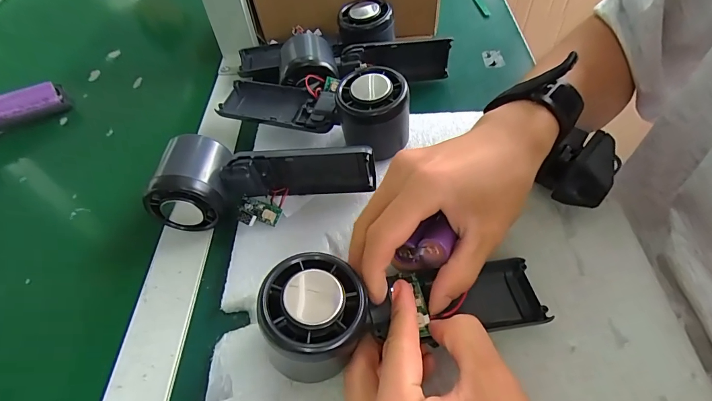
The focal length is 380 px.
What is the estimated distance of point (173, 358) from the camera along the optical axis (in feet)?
0.797

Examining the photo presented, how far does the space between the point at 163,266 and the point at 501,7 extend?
0.472 metres

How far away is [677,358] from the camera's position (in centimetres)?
21.7

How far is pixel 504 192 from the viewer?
213 mm

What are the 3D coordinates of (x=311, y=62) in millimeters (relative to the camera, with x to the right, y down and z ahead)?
(-39, -120, 331)

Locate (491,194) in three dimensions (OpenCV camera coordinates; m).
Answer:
(0.073, -0.004, 0.209)

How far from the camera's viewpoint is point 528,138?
0.231 m

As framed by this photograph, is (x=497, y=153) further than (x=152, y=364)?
No

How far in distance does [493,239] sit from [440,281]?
3.7 cm

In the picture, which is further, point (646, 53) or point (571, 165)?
point (646, 53)

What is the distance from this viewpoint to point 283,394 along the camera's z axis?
0.216 metres

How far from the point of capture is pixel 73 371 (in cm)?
55.6

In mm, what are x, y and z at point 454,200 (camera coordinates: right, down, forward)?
(51, 0, 199)

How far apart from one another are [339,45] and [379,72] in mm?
114

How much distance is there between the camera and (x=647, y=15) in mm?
269

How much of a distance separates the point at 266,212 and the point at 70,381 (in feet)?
1.660

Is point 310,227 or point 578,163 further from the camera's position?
point 310,227

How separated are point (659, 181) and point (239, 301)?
31.2 centimetres

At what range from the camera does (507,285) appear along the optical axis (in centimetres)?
24.5

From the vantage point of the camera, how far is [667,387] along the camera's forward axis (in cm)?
20.8

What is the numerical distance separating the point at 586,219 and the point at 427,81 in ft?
0.650

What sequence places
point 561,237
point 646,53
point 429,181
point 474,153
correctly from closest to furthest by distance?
point 429,181 < point 474,153 < point 561,237 < point 646,53

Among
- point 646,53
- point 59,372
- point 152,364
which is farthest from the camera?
point 59,372
